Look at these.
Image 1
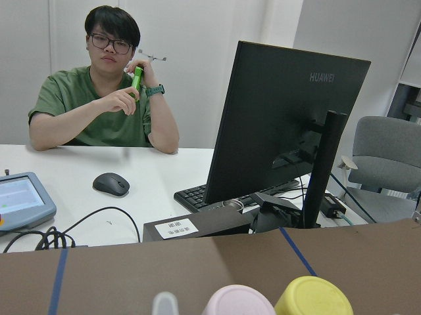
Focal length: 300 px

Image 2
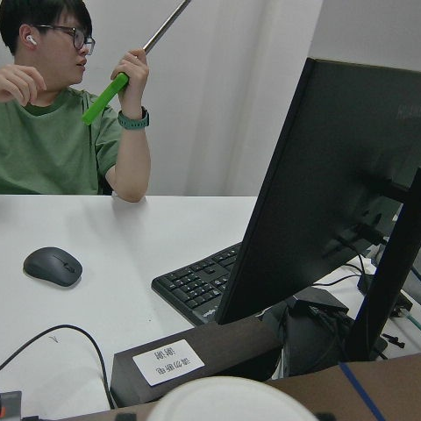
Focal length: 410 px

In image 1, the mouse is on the left.
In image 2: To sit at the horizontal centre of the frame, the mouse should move right.
